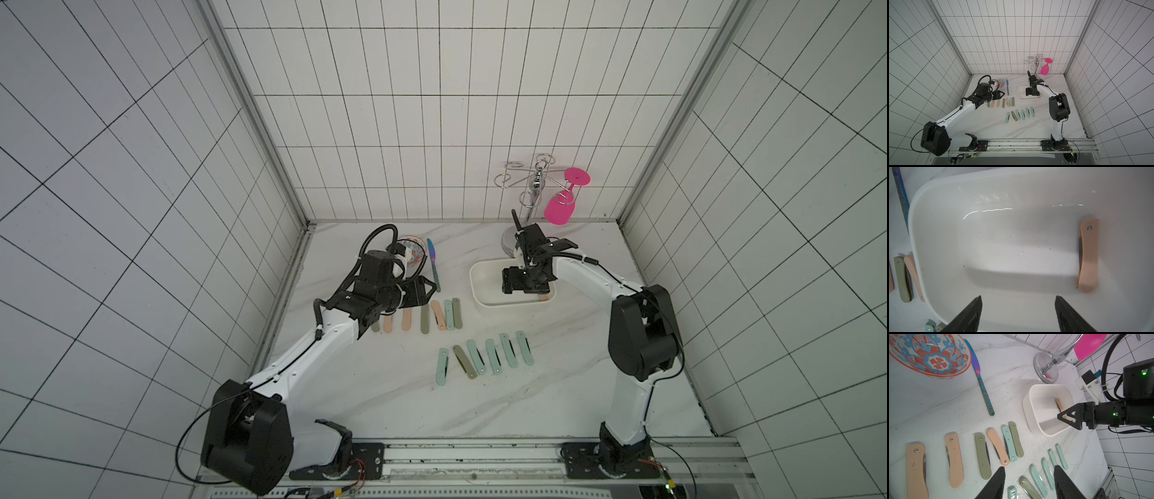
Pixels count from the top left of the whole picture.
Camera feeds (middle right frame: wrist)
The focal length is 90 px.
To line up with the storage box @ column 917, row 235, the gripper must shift left.
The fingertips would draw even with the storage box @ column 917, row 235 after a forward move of 43 mm.
